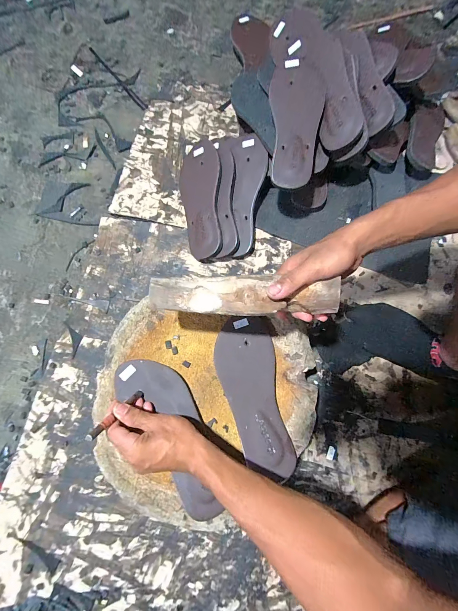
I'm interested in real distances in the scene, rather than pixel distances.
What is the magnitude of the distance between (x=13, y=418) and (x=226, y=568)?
450mm

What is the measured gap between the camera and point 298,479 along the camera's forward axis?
464 mm

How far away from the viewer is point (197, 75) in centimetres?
62.5

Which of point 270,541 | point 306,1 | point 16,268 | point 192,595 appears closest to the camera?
point 270,541

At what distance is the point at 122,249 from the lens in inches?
21.84

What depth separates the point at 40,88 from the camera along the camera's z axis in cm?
61.8

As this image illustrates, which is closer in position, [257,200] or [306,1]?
[257,200]

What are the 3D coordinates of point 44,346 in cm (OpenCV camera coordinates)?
(-35.9, 8.0, 51.7)

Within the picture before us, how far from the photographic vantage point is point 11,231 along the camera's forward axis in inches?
22.14

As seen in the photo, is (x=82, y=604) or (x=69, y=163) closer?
(x=82, y=604)

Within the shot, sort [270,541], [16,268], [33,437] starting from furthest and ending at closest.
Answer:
[16,268] > [33,437] > [270,541]

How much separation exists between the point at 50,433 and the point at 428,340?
72.6 centimetres

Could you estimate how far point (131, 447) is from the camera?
1.085 feet

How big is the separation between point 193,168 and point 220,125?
14.1cm

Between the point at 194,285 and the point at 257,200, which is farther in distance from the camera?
the point at 257,200

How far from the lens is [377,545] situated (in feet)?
0.85

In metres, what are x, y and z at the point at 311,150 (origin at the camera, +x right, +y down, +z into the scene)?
(0.147, -0.276, 0.474)

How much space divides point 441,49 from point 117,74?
0.82 meters

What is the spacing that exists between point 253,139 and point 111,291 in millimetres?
420

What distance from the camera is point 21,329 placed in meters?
0.53

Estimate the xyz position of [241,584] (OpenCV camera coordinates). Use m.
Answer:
(0.020, 0.443, 0.422)

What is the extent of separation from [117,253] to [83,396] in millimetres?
286

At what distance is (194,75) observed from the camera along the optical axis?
62.5cm
